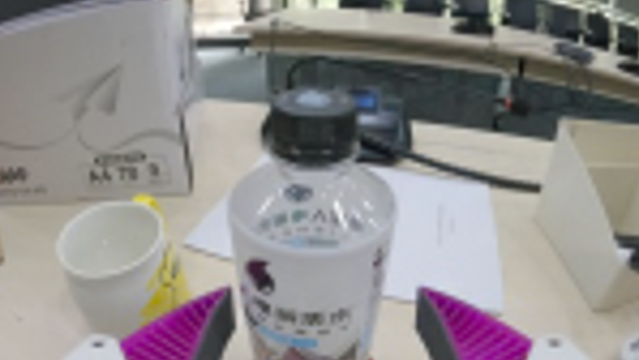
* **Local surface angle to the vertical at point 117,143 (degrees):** 4
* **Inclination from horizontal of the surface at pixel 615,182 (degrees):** 87
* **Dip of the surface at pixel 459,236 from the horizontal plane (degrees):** 0
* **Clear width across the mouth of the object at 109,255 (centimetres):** 8
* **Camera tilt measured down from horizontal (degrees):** 31
